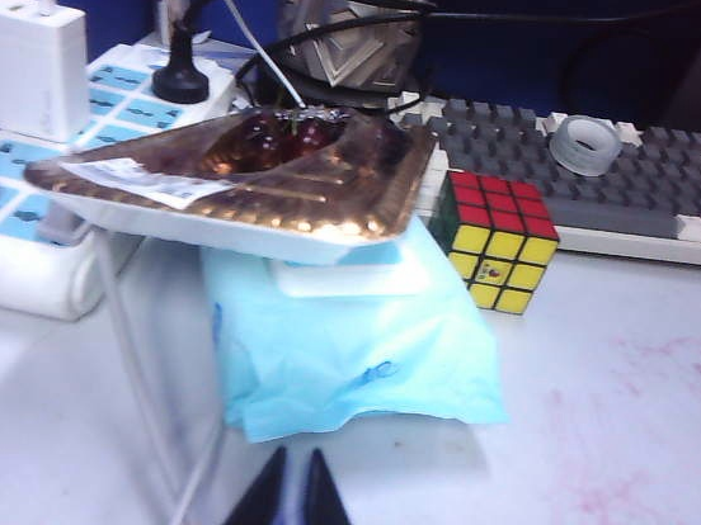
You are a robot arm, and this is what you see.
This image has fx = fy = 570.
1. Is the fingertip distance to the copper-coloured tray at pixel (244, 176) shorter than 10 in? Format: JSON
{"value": true}
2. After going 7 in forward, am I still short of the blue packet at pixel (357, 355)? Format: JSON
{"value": false}
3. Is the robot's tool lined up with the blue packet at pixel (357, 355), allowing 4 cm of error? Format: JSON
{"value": false}
